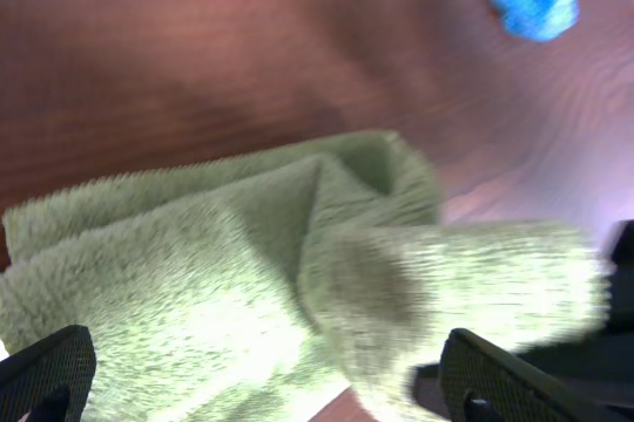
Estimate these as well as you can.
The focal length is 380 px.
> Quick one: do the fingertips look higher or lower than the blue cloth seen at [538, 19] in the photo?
lower
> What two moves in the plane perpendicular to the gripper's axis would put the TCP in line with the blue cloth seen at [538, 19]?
right by 0.230 m / up by 0.078 m
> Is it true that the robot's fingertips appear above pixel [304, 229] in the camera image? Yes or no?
no
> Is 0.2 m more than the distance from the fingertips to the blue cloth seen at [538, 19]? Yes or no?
no
